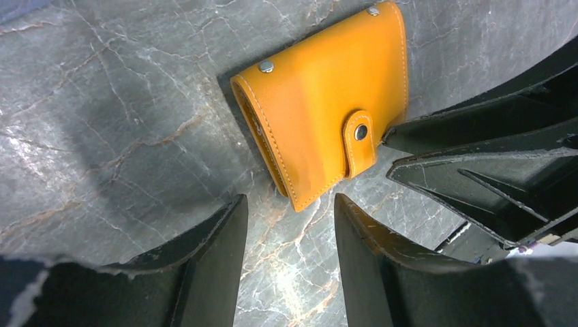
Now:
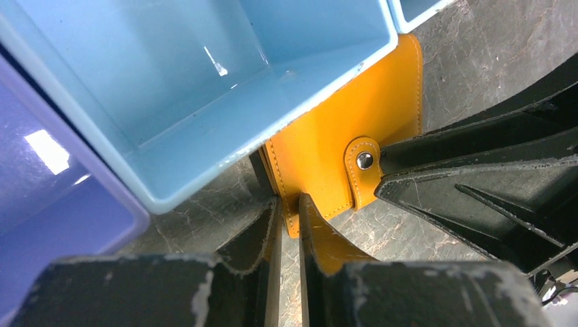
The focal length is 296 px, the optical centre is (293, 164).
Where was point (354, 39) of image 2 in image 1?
out of view
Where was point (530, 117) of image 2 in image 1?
moved
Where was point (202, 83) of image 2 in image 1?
out of view
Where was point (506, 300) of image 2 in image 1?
on the gripper
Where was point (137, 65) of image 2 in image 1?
out of view
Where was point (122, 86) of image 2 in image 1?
out of view
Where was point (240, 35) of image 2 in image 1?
out of view
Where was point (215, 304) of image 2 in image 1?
on the gripper
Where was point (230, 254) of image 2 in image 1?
on the gripper
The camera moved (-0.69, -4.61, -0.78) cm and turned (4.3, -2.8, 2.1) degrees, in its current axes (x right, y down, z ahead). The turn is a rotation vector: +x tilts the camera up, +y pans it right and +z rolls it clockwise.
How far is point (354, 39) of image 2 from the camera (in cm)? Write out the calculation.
Same point in image 1: out of view, so can't triangulate
Depth by eye ≈ 8.8 cm
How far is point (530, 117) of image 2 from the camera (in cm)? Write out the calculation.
Same point in image 1: it moved, so can't triangulate
Depth by eye ≈ 14.0 cm
